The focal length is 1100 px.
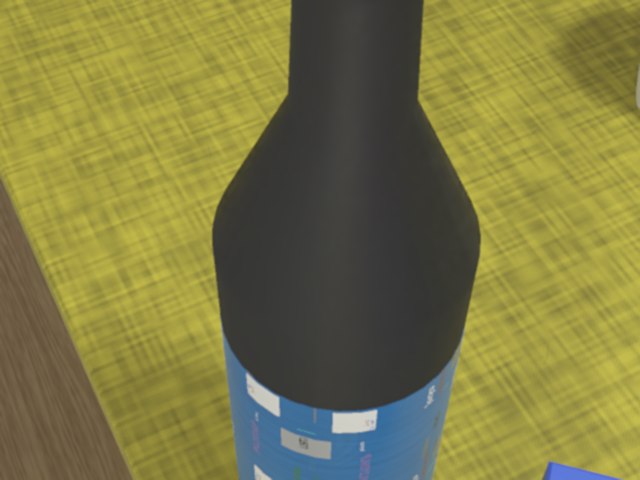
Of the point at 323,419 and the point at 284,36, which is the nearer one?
the point at 323,419

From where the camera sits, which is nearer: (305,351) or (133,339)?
(305,351)

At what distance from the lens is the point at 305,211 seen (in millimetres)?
270

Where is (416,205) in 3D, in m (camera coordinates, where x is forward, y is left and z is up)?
(0.273, -0.024, 0.009)

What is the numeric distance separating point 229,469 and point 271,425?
0.137 meters

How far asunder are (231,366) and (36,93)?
0.314 metres

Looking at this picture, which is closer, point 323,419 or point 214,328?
point 323,419

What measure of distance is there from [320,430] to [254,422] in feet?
0.095

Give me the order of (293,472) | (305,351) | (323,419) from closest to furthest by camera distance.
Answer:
(305,351)
(323,419)
(293,472)

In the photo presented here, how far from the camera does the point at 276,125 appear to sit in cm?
27.3

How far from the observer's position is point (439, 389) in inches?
13.13

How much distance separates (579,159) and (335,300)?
0.327m

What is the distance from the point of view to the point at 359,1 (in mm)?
224

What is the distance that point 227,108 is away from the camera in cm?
59.3

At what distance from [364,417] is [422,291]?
53 mm

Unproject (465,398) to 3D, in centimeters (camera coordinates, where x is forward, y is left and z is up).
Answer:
(48.8, -6.5, -7.1)

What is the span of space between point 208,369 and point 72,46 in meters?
0.228

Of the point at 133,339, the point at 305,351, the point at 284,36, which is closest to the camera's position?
the point at 305,351

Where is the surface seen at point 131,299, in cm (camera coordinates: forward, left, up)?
(51.8, 8.9, -2.8)

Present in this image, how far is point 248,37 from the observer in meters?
0.627

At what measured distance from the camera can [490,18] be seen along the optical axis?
2.095 feet

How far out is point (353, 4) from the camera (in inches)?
8.87

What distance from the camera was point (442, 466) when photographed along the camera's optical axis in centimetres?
46.8
